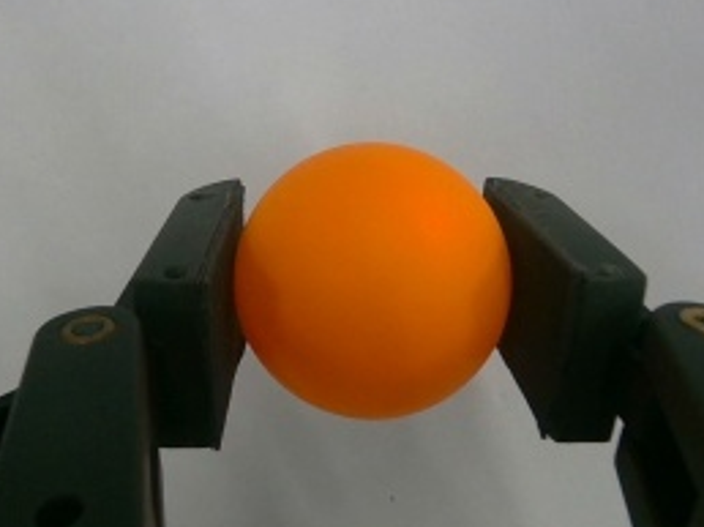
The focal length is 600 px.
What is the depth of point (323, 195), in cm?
8.9
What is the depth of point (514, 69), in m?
0.151
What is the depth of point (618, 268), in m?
0.075
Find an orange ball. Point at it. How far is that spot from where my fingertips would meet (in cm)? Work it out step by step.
Where the fingertips would meet: pixel (367, 274), depth ≈ 11.2 cm
Orange ball: pixel (372, 266), depth ≈ 8.4 cm
Forward = object depth − fingertip depth = 8.4 − 11.2 = -2.8 cm
Right of the fingertips ≈ -0.2 cm
Down from the fingertips ≈ -0.3 cm
Total distance = √(forward² + right² + down²) = √((-2.8)² + (-0.2)² + (-0.3)²) = 2.8 cm
